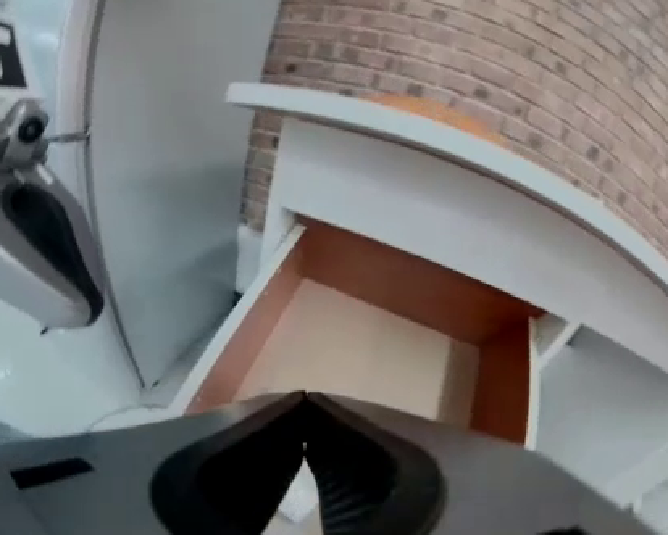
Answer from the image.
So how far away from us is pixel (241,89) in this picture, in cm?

13.0

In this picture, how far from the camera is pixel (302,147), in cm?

19.1

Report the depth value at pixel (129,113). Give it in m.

0.280

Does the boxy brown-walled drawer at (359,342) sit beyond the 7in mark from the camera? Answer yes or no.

yes

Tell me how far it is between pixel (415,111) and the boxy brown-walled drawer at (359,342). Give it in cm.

47.1

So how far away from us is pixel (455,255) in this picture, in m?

0.193

